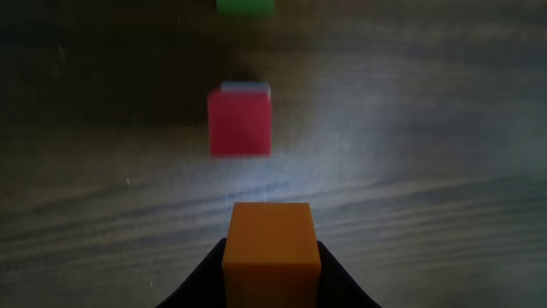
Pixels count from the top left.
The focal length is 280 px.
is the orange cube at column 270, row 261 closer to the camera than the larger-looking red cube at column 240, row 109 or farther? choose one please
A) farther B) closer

B) closer

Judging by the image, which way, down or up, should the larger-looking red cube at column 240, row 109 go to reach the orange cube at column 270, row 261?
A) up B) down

B) down

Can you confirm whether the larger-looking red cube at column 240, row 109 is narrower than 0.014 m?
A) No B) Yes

A) No

